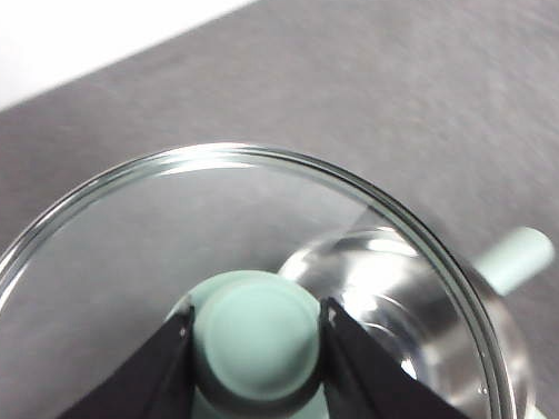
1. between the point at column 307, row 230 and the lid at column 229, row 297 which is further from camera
the point at column 307, row 230
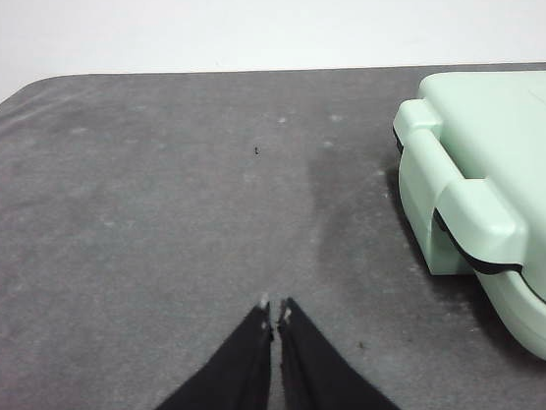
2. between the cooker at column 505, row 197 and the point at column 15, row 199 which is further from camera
the point at column 15, row 199
